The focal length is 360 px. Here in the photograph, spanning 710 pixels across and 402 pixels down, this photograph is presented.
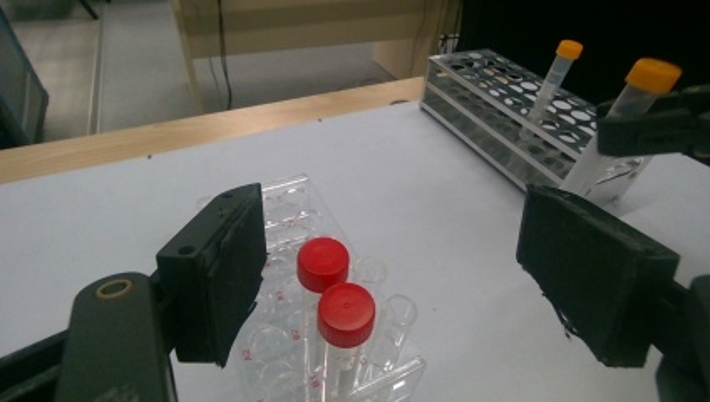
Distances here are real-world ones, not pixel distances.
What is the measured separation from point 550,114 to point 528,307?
197 millimetres

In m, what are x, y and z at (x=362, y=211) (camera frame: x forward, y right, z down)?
(0.346, 0.007, 0.010)

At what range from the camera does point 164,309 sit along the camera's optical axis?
0.06 metres

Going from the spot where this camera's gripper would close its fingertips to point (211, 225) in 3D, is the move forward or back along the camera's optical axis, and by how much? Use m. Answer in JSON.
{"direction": "back", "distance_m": 0.036}

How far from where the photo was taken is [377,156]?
1.354ft

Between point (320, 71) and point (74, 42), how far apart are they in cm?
159.5

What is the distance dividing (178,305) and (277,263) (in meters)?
0.14

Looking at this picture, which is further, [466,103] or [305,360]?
[466,103]

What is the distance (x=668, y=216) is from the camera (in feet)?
1.21

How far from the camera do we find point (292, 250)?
219mm

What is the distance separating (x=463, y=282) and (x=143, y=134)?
0.41 m

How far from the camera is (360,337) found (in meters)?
0.12

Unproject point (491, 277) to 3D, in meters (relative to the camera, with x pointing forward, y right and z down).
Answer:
(0.299, 0.113, 0.063)

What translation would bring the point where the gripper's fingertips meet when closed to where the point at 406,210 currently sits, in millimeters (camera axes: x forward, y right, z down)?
(239, 39, 7)

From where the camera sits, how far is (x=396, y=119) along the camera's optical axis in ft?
1.56

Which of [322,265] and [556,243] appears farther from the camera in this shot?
[322,265]

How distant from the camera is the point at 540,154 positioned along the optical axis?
0.35 metres

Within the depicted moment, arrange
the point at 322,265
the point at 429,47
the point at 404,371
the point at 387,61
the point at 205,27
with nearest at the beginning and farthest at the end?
1. the point at 322,265
2. the point at 404,371
3. the point at 205,27
4. the point at 429,47
5. the point at 387,61

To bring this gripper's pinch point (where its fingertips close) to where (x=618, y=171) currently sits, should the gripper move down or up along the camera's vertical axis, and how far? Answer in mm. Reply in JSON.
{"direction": "up", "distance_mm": 29}

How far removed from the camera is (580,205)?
82mm

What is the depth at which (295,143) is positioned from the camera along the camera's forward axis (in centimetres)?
42.2

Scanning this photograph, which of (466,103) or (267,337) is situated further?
(466,103)

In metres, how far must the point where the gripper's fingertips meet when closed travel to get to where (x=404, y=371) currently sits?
0.10

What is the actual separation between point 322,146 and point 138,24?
9.650ft

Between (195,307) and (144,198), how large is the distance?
1.049ft

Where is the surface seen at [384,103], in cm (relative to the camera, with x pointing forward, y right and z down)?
(54.8, 4.4, -14.8)

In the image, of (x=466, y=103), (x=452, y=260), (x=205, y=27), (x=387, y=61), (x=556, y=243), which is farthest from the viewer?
(x=387, y=61)
